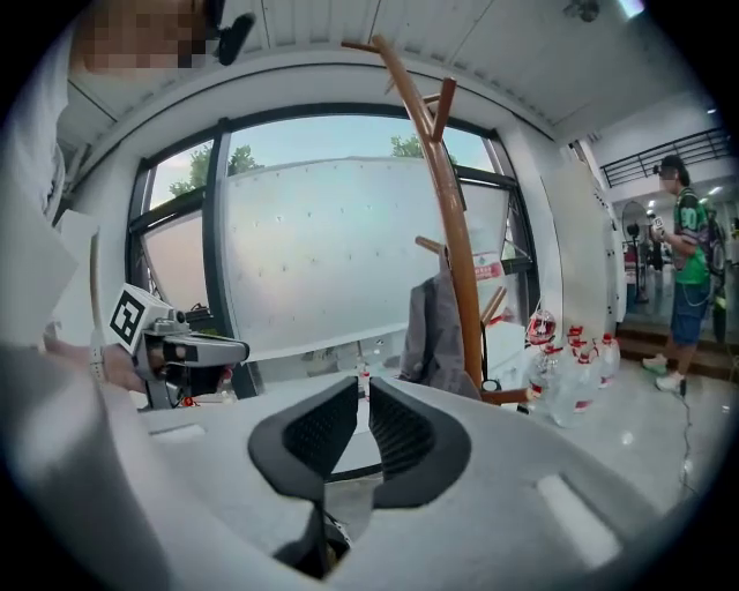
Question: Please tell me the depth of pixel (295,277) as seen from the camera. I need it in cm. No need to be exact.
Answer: 103 cm

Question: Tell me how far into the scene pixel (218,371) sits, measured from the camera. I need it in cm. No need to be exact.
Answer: 19 cm

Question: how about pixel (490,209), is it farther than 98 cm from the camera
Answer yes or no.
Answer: yes

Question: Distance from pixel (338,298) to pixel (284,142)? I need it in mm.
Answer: 1280 mm

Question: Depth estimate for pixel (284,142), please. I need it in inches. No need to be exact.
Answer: 40 in

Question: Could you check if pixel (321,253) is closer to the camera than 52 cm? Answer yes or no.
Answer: no

